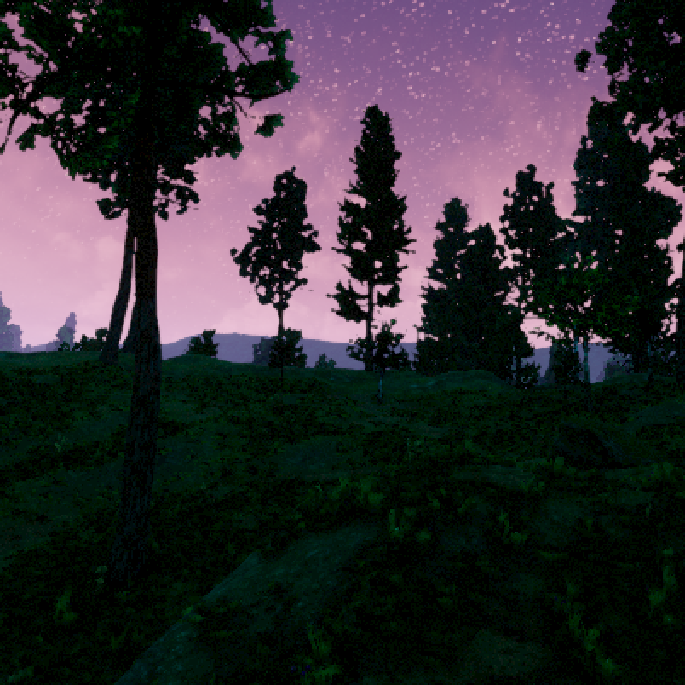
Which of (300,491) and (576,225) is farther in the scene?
(576,225)

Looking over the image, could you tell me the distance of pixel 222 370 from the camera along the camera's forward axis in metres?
40.2

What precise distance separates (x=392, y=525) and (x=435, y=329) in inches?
2135

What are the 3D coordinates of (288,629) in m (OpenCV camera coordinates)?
(-0.61, 3.55, 7.43)

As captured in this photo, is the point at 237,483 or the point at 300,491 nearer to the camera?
the point at 300,491

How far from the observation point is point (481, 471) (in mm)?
11475

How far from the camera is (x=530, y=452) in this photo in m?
21.6

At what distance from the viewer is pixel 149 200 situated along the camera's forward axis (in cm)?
1272

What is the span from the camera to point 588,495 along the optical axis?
32.8 feet

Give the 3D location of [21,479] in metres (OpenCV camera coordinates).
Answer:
(-10.41, 4.36, 19.97)

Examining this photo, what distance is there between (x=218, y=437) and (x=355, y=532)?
14851 mm

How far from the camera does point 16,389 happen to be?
28.9 metres

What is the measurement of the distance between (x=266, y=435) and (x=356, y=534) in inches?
605

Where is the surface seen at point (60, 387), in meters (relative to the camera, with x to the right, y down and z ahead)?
(-13.99, 2.06, 29.79)

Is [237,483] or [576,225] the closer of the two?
[237,483]

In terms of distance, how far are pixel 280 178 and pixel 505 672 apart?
190 feet

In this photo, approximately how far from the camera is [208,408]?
29.9 m

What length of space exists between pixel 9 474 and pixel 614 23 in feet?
139

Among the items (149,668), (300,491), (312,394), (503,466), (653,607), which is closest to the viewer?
(653,607)

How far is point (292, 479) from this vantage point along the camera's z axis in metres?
19.1

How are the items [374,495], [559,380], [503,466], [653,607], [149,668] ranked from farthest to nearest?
[559,380] → [503,466] → [374,495] → [149,668] → [653,607]

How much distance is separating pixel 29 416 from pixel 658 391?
29.3m

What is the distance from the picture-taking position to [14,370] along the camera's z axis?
34516 mm
